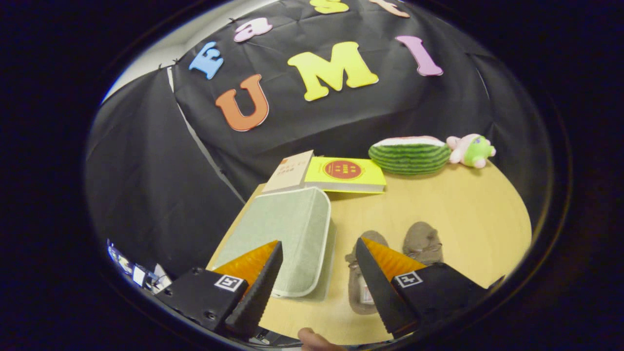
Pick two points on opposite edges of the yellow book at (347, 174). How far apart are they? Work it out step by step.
Physical span: about 26.1 cm
Edge pixels: (306, 172), (384, 177)
Apparent span = sqrt((384 - 306)^2 + (177 - 172)^2) = 78 px
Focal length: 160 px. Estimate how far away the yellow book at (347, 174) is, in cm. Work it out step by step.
Depth = focal length * physical span / apparent span = 160 * 26.1 / 78 = 53.5 cm
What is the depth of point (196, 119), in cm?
70.5
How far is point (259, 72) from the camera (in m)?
0.558
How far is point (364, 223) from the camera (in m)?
0.399
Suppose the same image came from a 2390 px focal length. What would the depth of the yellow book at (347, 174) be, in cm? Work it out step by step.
Depth = focal length * physical span / apparent span = 2390 * 26.1 / 78 = 799.7 cm
